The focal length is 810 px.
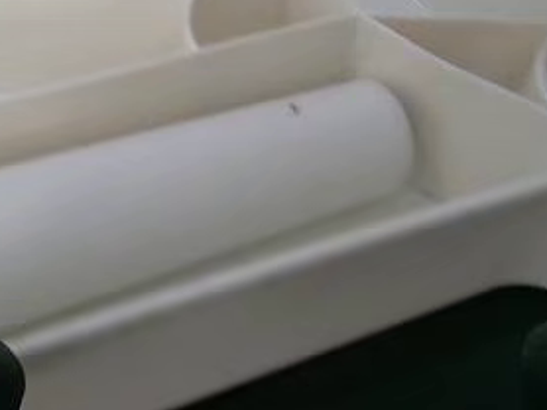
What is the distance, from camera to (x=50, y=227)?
0.137m

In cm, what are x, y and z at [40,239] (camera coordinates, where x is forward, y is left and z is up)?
(13.6, 4.0, -0.6)

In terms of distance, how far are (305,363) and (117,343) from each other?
1.77 inches

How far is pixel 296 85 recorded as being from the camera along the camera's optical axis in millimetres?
175

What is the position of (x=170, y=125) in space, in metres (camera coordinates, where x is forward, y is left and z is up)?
(0.160, 0.020, 0.015)

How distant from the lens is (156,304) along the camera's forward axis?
113mm

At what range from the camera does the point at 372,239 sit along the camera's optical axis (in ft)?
0.411

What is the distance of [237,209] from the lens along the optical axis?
0.152 m

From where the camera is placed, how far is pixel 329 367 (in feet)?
0.488

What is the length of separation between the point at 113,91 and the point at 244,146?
1.14 inches

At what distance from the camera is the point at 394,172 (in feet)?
0.545

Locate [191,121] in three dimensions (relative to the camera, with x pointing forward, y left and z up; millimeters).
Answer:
(160, 16, 16)

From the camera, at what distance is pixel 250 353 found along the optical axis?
136 millimetres

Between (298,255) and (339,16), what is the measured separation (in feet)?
0.243

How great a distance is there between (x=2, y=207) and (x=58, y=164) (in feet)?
0.044

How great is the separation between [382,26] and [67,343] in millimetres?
101

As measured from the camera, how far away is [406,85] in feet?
0.563
